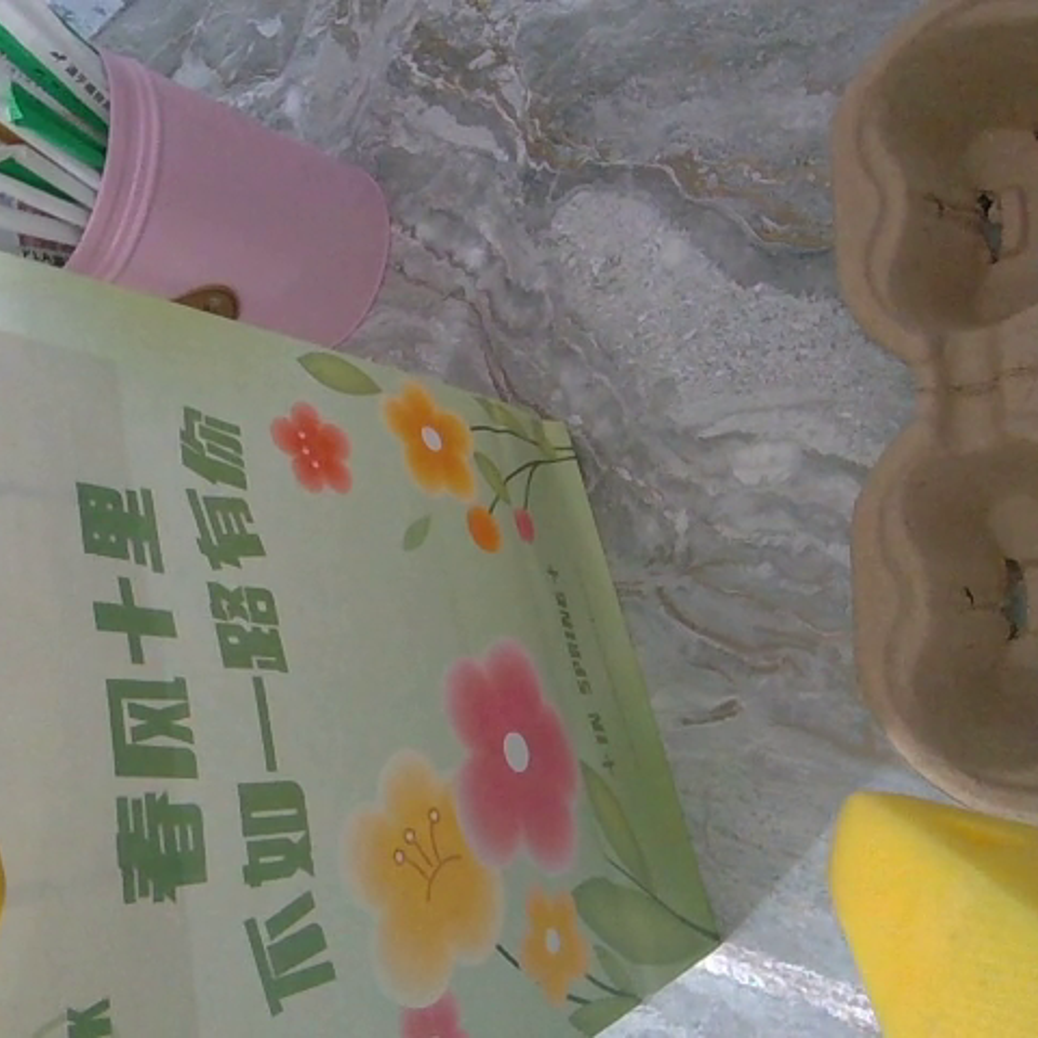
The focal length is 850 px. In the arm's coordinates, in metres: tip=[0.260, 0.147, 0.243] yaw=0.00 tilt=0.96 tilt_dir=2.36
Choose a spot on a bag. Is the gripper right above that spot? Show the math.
Bag: pixel (243, 610)
Spot straight below the gripper: (904, 733)
Offset right in the image ≈ -0.099 m
Offset up in the image ≈ 0.033 m
Image right, in the arm's axes = (cos(yaw), sin(yaw)) = (cos(0.00), sin(0.00)) = (1.000, 0.000)
Image up, in the arm's axes = (-sin(yaw), cos(yaw)) = (0.000, 1.000)
Move = offset right · image right + offset up · image up = -0.099 · (1.000, 0.000) + 0.033 · (0.000, 1.000) = (-0.099, 0.033) m
New position = tip + move = (0.260, 0.147) + (-0.099, 0.033) = (0.161, 0.180) m
Distance to move = √((-0.099)² + 0.033²) = 0.104 m
Lined up (within 0.02 m)? 0.104 ≥ 0.02, so no
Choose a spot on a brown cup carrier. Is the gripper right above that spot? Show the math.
Brown cup carrier: pixel (963, 135)
Spot straight below the gripper: (904, 733)
Offset right in the image ≈ 0.027 m
Offset up in the image ≈ 0.168 m
Image right, in the arm's axes = (cos(yaw), sin(yaw)) = (cos(0.00), sin(0.00)) = (1.000, 0.000)
Image up, in the arm's axes = (-sin(yaw), cos(yaw)) = (0.000, 1.000)
Move = offset right · image right + offset up · image up = 0.027 · (1.000, 0.000) + 0.168 · (0.000, 1.000) = (0.027, 0.168) m
New position = tip + move = (0.260, 0.147) + (0.027, 0.168) = (0.287, 0.315) m
Distance to move = √(0.027² + 0.168²) = 0.170 m
Lined up (within 0.02 m)? 0.170 ≥ 0.02, so no
